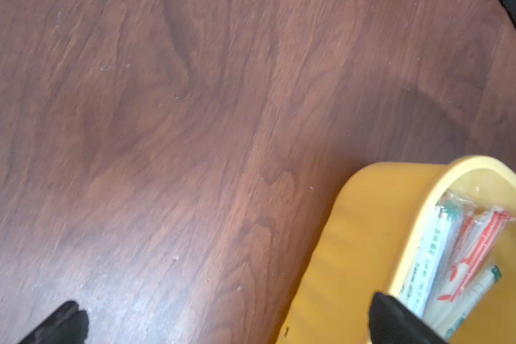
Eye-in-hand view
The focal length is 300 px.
For the fingers to line up with the yellow tray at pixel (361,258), the hand should shift 65 mm to the right.
The gripper's remaining advance to be level with the yellow tray is 47 mm.
